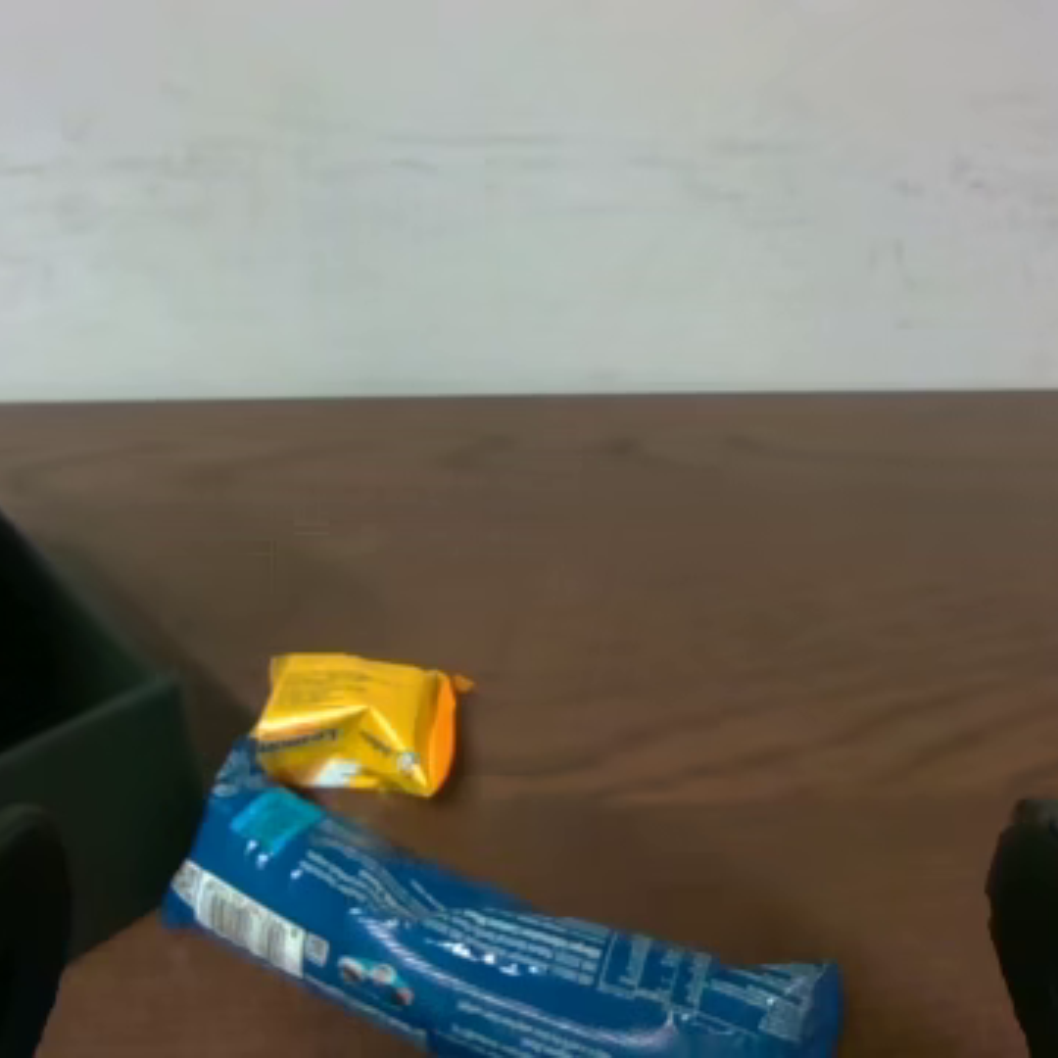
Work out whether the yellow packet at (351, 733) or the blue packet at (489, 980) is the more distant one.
the yellow packet
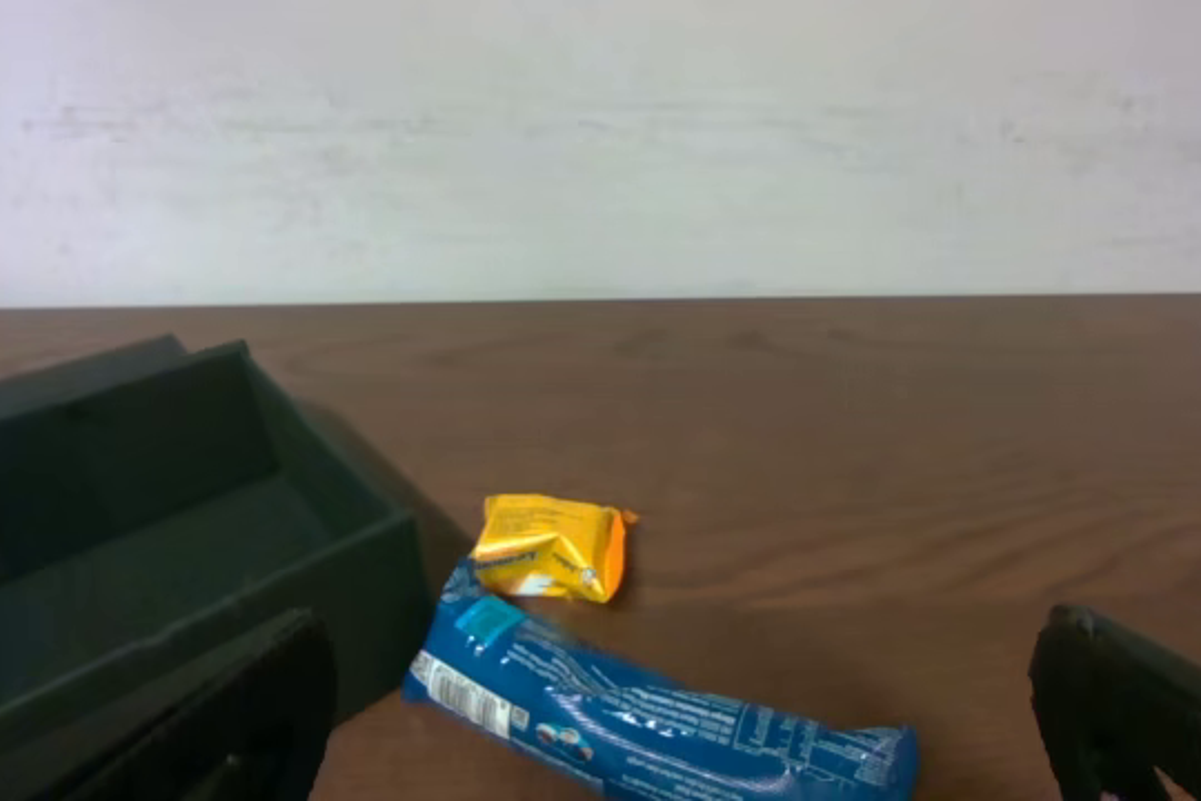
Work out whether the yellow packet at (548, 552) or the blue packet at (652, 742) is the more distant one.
the yellow packet
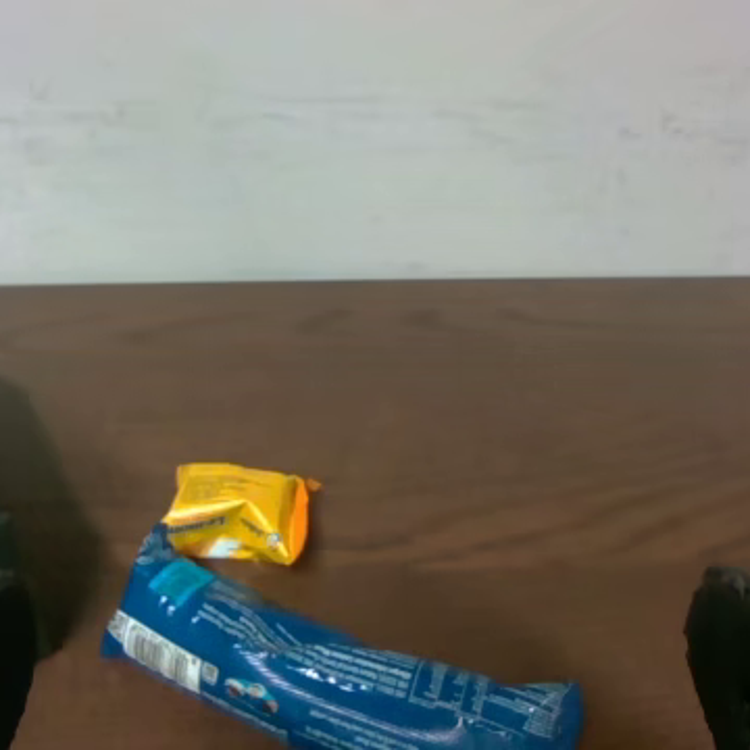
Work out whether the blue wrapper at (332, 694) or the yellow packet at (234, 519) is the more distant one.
the yellow packet
